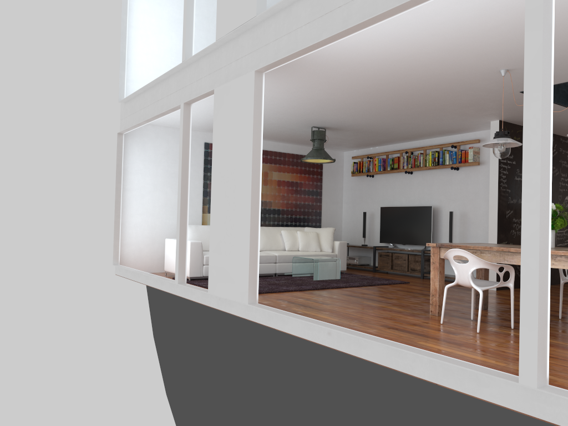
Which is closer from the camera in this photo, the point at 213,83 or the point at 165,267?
the point at 213,83

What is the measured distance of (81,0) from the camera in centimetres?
833

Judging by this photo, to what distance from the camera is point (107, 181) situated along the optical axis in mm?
9450

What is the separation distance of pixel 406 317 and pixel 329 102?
3.02m

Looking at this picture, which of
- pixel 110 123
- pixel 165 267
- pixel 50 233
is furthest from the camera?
pixel 110 123

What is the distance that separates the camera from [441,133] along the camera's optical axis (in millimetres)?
8445

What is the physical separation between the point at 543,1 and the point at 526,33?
149 mm

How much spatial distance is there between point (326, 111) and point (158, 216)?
11.2 ft

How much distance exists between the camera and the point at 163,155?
8454 millimetres

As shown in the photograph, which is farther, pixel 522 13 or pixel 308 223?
pixel 308 223

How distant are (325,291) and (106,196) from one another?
503 cm

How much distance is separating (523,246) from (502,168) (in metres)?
5.45

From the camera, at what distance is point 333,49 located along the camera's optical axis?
178 inches

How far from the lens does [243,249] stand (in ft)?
14.6

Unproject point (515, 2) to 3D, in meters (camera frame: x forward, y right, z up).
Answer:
(3.49, 1.64, 1.49)

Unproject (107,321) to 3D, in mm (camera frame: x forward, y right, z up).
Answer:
(8697, -3124, -1917)

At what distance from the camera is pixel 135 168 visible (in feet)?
26.8

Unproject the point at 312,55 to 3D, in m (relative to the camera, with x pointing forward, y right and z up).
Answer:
(4.71, 0.27, 1.50)

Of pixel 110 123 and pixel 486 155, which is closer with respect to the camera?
pixel 486 155

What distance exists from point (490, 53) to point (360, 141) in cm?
495

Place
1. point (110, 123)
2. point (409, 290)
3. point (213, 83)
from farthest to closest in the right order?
point (110, 123) → point (409, 290) → point (213, 83)

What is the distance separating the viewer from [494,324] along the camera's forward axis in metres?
4.64

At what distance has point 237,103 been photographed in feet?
15.3
